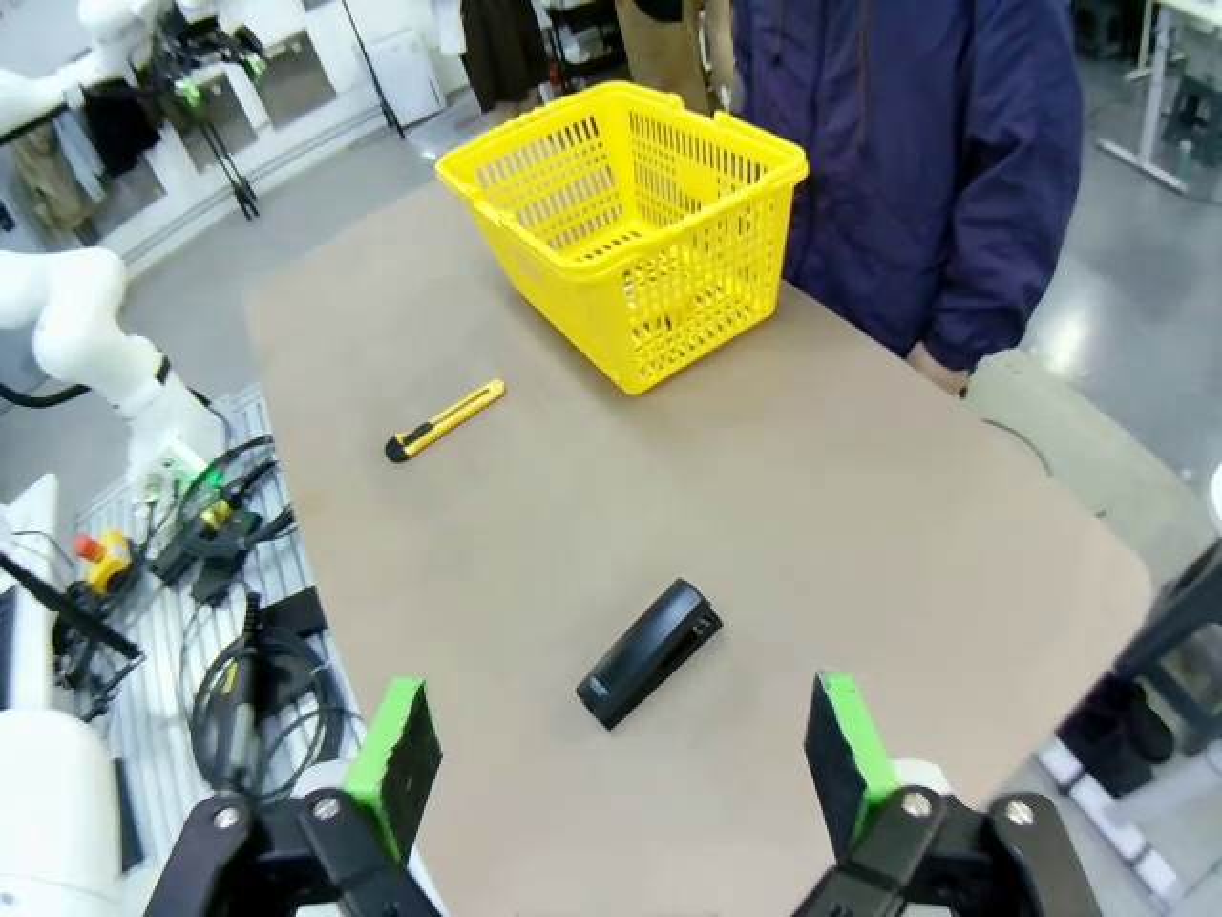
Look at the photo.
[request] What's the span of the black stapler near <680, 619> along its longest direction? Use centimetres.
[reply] roughly 11.2cm
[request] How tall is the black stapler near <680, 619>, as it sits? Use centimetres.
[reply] roughly 5.3cm
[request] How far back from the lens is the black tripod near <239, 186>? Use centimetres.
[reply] roughly 341.5cm
